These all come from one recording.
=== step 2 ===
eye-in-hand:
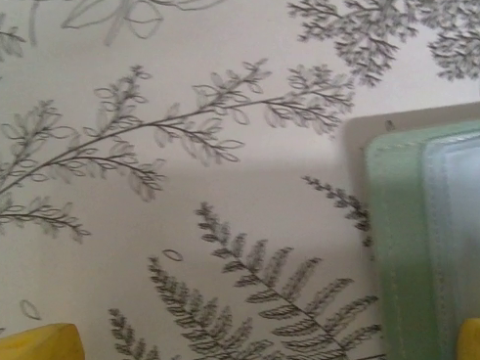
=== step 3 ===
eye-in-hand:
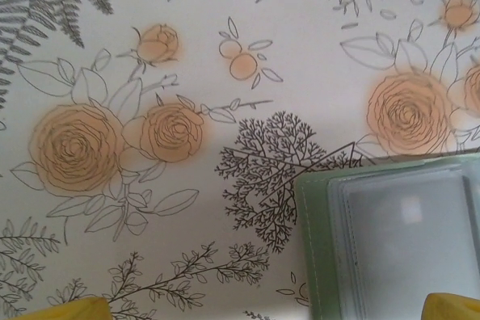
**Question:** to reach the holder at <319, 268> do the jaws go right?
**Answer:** yes

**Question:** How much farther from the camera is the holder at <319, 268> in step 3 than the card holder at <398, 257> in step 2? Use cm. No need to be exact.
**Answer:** 4 centimetres

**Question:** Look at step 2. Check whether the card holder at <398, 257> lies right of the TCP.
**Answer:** yes

